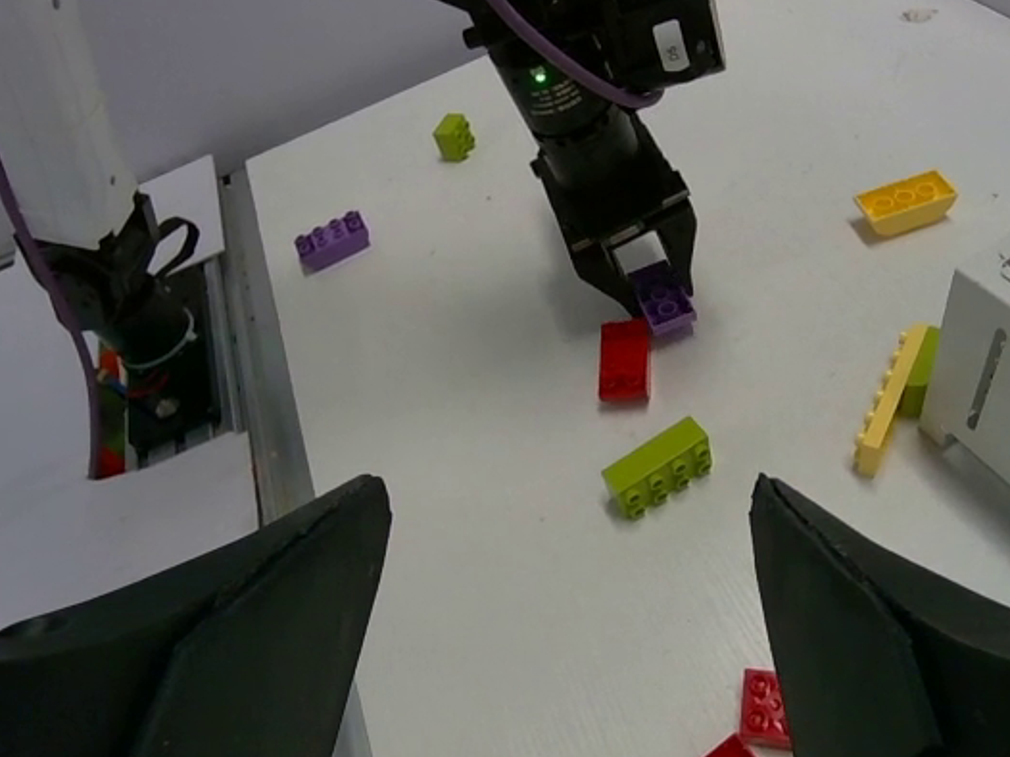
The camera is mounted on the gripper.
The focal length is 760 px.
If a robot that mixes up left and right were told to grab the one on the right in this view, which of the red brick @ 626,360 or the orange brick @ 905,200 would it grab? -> the red brick
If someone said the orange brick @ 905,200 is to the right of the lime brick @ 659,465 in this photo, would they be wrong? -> no
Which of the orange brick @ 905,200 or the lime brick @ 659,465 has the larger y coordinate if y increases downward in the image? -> the lime brick
